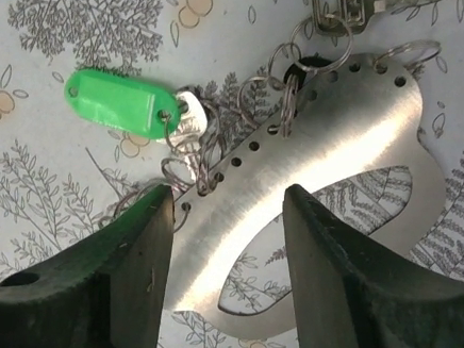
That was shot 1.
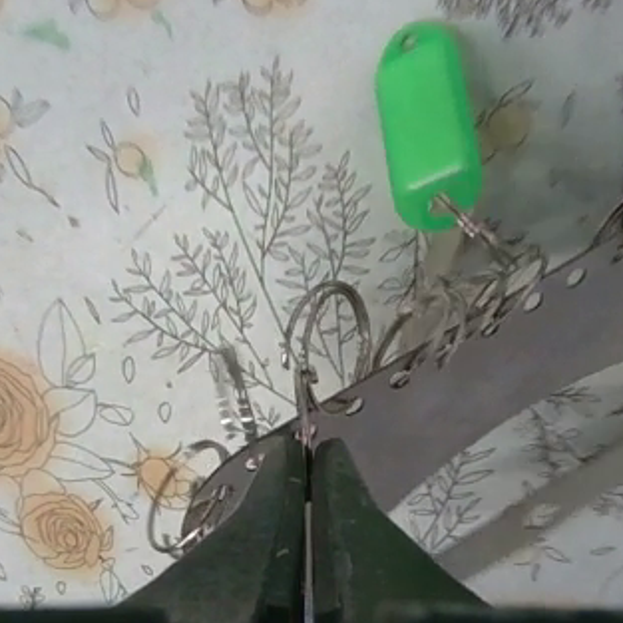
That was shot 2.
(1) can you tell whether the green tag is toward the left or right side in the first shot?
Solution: left
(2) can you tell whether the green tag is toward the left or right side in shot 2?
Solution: right
